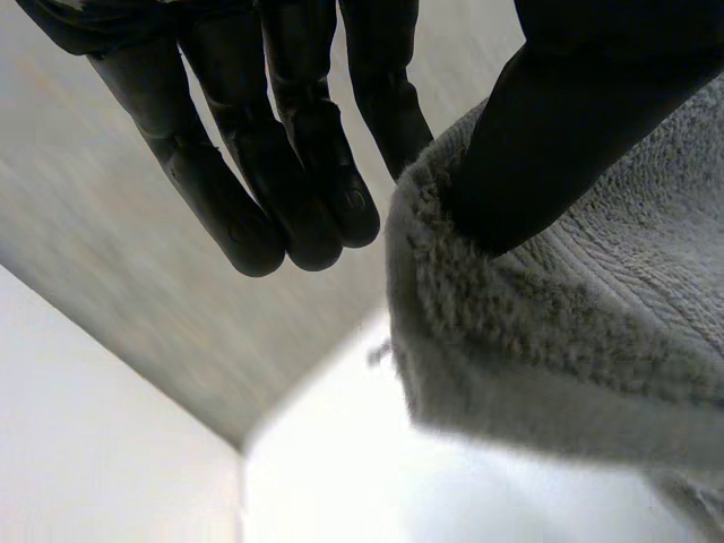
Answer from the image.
(1) Depth reading at the spot at (303, 441)? Use a full sentence.
Solution: Seen from the camera, the spot at (303, 441) lies at a depth of 69.3 centimetres.
(2) Estimate the distance that separates the spot at (303, 441) and the spot at (395, 402). Use a full sentence.
Solution: In the real scene, the spot at (303, 441) and the spot at (395, 402) are separated by 17.1 centimetres, point to point.
(3) Let me know the depth of the spot at (339, 69). Use a full sentence.
Solution: In this image, the depth of the spot at (339, 69) is roughly 68.9 centimetres.
(4) At what distance from the camera does the spot at (71, 310) appear? Use a full sentence.
Solution: The estimated depth of the spot at (71, 310) from the camera is 66.6 centimetres.
